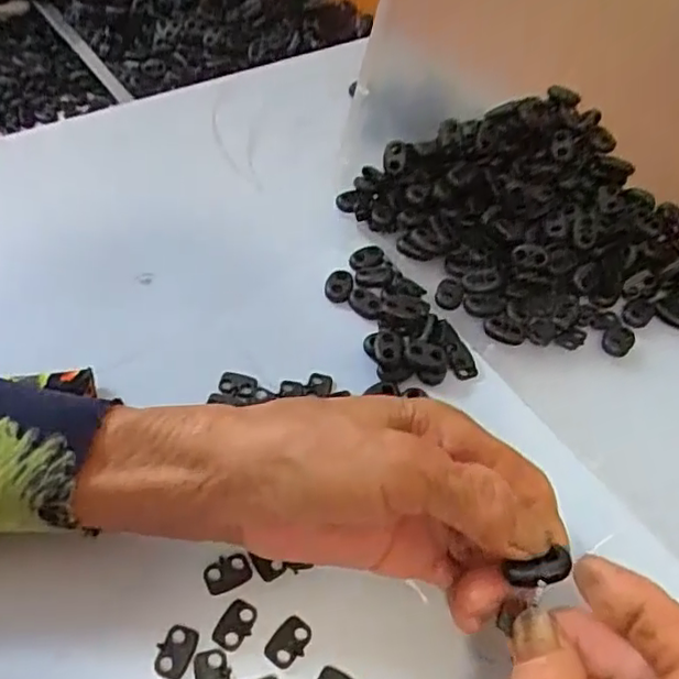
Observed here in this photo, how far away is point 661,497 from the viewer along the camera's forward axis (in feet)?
1.029

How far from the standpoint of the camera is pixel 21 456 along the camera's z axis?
9.27 inches

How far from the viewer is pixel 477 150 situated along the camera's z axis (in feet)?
1.350

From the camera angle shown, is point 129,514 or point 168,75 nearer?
point 129,514

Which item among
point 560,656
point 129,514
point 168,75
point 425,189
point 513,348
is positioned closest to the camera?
point 560,656

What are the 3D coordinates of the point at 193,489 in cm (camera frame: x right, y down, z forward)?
(-5.0, 5.1, 22.9)

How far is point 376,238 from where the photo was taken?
1.290 ft

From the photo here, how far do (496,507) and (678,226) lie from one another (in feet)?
0.844

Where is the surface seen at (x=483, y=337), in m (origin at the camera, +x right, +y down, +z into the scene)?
(0.076, -0.001, 0.353)

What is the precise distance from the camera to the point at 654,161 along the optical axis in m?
0.414

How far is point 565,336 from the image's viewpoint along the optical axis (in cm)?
35.7

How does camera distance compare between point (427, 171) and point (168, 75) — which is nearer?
point (427, 171)

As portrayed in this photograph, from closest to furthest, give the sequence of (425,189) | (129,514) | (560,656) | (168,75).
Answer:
(560,656) < (129,514) < (425,189) < (168,75)

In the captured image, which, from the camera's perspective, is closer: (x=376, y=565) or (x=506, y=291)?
(x=376, y=565)

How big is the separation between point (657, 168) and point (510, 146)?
0.089 m

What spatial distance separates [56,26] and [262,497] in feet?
1.835

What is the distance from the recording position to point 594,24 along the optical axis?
40.8cm

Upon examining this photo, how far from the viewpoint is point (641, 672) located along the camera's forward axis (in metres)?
0.202

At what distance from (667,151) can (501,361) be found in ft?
0.589

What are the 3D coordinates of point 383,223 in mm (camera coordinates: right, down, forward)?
(26, -68, 394)

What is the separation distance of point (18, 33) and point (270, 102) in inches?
13.55

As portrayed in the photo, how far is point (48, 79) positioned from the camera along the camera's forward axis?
0.598 m

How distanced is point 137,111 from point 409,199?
0.218 metres
